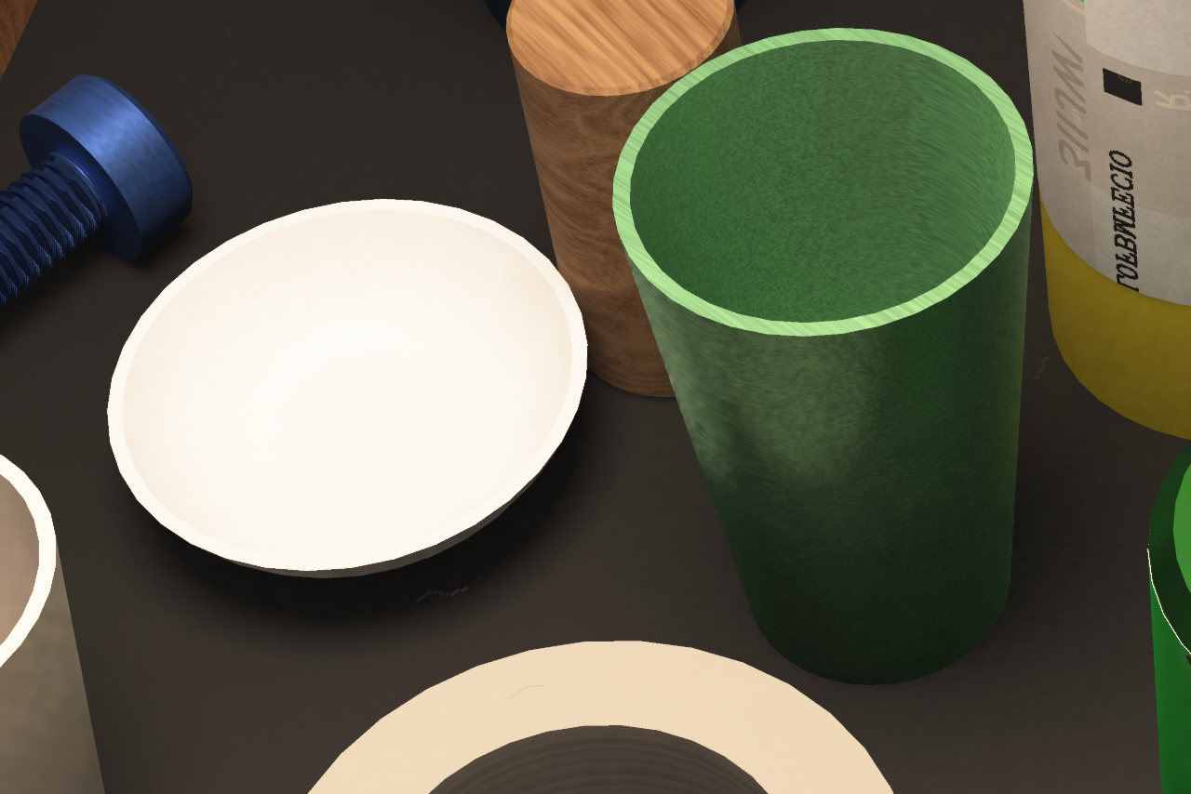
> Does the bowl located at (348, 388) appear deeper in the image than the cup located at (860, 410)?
Yes.
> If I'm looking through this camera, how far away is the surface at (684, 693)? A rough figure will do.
Approx. 0.69 meters.
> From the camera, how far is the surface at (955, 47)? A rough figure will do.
Approx. 0.86 meters.
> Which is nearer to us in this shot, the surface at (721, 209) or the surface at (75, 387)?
The surface at (721, 209).
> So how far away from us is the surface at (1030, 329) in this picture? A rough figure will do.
Approx. 0.80 meters.
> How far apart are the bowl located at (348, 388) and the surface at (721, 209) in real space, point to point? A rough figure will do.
Approx. 0.12 meters.
